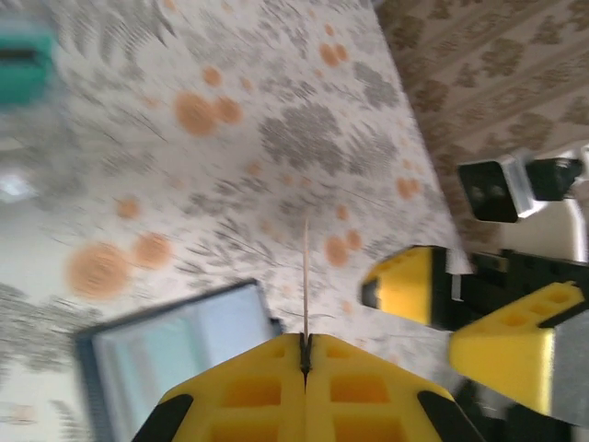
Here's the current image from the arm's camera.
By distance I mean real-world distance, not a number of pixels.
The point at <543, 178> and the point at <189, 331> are 26.0 cm apart.
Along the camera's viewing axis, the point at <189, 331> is 27.9 cm out.
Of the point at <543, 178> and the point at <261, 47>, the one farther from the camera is the point at <261, 47>.
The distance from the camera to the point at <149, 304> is 27.4 cm.
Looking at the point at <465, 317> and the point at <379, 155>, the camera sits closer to the point at <465, 317>.
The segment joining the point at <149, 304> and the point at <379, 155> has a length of 41.4 cm.
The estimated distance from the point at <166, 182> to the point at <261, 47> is 23.6 cm.
